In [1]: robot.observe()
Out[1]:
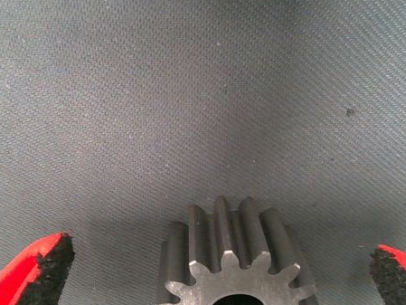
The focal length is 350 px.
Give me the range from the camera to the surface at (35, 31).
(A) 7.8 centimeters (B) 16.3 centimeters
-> (A) 7.8 centimeters
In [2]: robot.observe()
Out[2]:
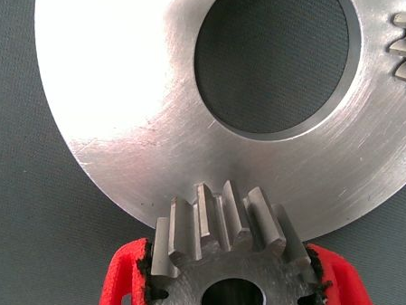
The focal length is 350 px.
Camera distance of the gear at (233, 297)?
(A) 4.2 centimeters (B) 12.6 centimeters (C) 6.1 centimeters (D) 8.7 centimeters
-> (D) 8.7 centimeters
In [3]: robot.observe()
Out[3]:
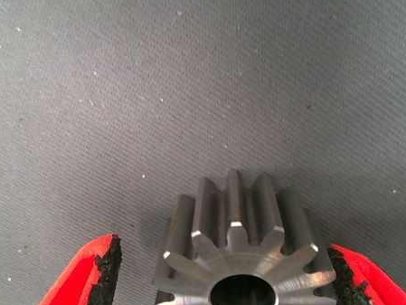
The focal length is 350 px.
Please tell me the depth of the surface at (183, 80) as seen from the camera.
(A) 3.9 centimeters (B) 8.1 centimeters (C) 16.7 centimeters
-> (B) 8.1 centimeters
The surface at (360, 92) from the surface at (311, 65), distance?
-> 1.3 centimeters.
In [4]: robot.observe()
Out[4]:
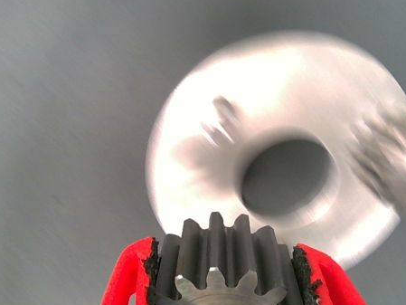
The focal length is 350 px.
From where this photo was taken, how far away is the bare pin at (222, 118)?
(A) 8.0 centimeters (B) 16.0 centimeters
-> (B) 16.0 centimeters
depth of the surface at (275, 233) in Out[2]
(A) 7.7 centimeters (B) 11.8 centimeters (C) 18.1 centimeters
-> (A) 7.7 centimeters
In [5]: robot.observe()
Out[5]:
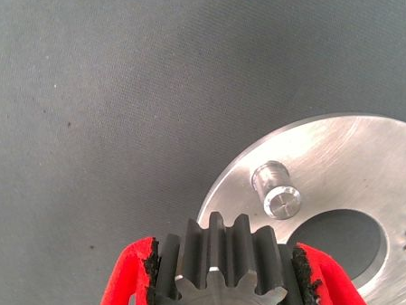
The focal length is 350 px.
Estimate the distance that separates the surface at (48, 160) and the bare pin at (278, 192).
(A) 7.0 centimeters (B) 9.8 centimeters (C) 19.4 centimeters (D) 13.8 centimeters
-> (B) 9.8 centimeters
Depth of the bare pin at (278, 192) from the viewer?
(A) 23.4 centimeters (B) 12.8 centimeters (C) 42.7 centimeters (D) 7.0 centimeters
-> (B) 12.8 centimeters
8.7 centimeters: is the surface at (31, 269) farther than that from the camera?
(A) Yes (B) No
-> (A) Yes
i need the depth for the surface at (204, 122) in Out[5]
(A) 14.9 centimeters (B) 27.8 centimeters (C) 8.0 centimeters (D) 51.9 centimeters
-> (A) 14.9 centimeters
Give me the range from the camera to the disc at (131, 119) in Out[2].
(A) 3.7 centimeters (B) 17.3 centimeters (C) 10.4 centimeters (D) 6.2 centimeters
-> (C) 10.4 centimeters
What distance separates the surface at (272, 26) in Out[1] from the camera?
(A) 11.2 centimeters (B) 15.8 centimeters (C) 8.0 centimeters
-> (C) 8.0 centimeters
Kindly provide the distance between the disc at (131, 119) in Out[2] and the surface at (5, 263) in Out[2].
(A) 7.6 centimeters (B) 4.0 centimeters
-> (A) 7.6 centimeters
